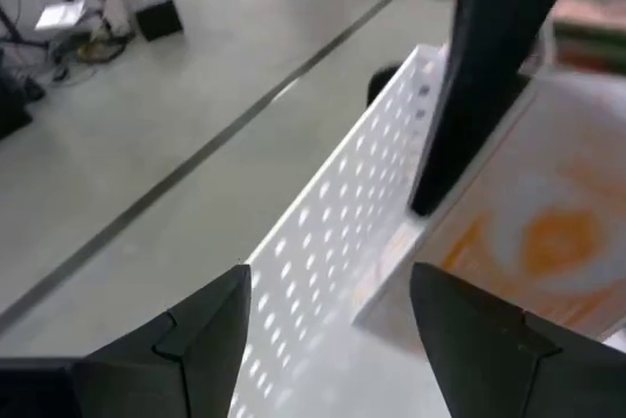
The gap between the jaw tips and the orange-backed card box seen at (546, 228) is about 2.4in.
